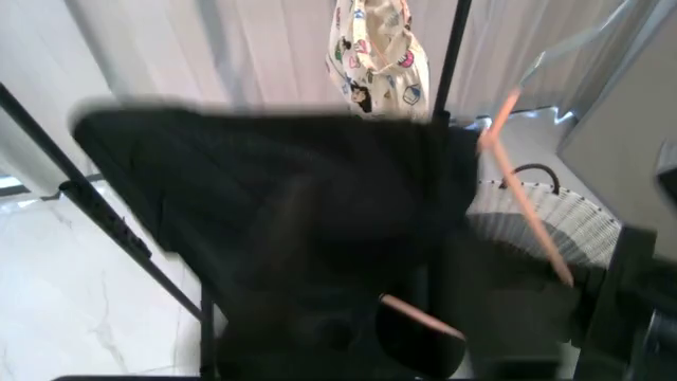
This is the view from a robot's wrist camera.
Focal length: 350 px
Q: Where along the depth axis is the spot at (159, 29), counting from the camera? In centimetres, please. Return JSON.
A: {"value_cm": 117.6}
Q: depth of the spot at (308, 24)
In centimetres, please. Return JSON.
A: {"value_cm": 128.4}
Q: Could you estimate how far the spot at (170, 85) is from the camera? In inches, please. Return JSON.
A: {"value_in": 53.4}
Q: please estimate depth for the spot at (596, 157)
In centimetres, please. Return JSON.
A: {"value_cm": 142.9}
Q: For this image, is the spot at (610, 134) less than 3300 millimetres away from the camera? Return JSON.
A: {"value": true}
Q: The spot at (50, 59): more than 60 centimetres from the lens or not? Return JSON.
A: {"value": true}
